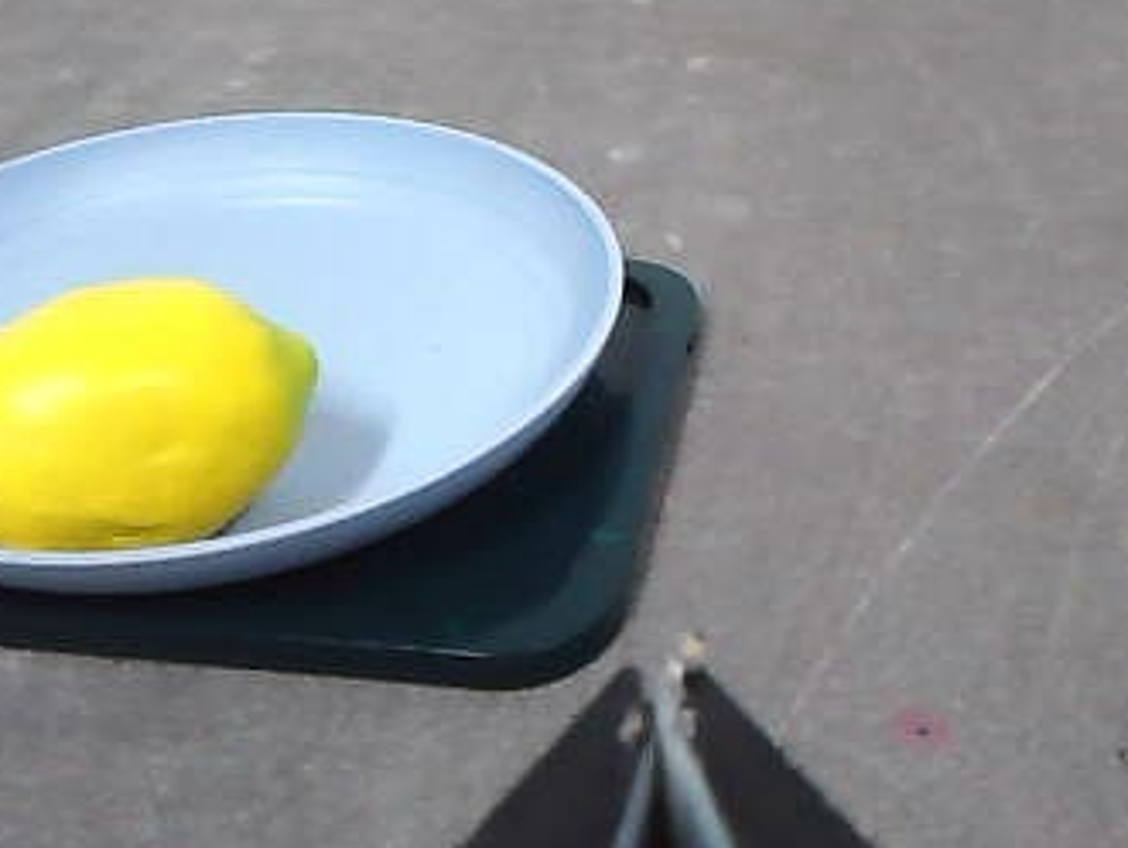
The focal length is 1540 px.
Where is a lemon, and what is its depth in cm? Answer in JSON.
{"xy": [121, 415], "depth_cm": 29.4}
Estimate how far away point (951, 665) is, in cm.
30.4
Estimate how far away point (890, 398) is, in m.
0.382
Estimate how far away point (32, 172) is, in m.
0.420
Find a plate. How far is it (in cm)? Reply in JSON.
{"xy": [446, 275], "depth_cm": 40.7}
